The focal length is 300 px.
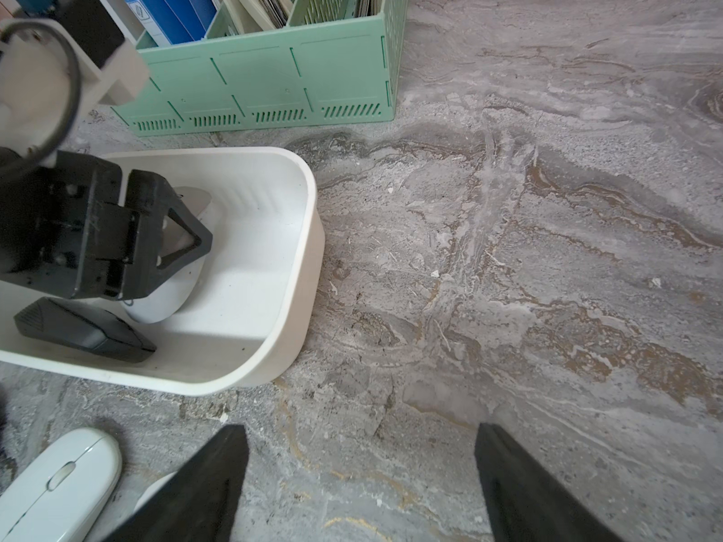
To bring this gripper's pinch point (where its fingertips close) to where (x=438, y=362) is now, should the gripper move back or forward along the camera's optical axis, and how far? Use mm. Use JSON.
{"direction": "forward", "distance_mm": 112}

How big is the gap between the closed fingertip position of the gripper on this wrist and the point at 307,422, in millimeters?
128

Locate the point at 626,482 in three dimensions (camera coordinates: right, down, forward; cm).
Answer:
(14.4, 10.7, 16.5)

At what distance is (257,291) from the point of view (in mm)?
257

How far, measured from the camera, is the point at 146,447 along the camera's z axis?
0.736ft

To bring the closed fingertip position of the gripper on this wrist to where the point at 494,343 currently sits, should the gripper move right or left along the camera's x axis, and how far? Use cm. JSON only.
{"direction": "right", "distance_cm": 8.9}

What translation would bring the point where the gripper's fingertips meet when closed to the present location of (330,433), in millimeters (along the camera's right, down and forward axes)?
(-22, 51, 108)

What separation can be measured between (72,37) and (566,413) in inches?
13.33

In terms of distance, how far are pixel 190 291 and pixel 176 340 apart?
4.1 centimetres

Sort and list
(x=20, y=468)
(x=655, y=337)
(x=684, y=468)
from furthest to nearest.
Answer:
(x=20, y=468)
(x=655, y=337)
(x=684, y=468)

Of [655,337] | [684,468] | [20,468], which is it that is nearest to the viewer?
[684,468]

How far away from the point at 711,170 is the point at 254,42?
374mm

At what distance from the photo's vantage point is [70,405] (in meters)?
0.251

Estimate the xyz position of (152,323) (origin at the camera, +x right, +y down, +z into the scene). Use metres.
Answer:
(-0.181, 0.042, 0.264)

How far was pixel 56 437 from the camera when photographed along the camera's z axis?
0.794 feet

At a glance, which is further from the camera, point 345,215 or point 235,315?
point 345,215

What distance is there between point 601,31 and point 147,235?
444 millimetres

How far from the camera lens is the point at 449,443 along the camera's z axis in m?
0.188

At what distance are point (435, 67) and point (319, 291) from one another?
0.267 m

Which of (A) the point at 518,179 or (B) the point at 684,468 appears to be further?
(A) the point at 518,179

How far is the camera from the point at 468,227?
0.245 m

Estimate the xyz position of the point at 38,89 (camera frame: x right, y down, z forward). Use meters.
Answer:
(-0.158, -0.083, 0.148)

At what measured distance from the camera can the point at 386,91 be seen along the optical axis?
28.3 cm

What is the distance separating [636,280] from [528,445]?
12.8 centimetres

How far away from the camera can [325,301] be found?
242 mm

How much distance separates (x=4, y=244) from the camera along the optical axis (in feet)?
0.454

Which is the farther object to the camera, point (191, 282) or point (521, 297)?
point (191, 282)
